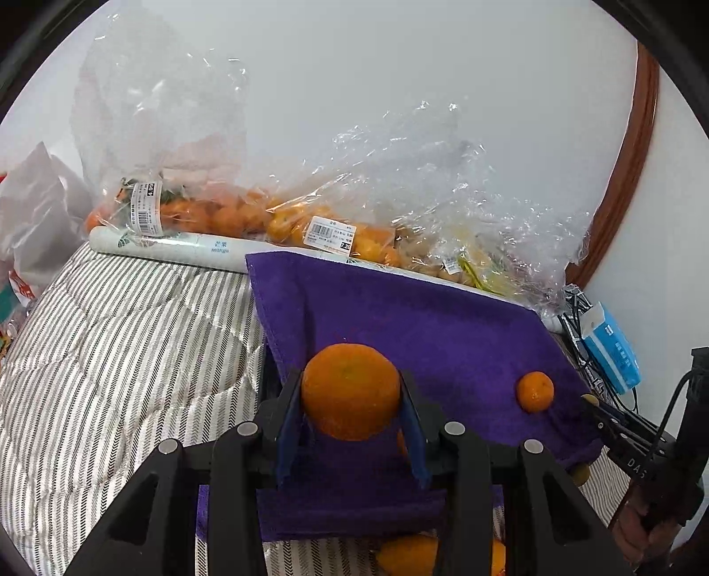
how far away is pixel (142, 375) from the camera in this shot around 146 mm
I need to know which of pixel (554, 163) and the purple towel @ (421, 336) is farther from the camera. pixel (554, 163)
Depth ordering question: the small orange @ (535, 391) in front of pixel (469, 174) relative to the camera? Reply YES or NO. YES
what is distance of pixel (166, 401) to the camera around 141 mm
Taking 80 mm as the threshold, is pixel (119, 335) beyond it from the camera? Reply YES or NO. YES
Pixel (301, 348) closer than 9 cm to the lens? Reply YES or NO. NO
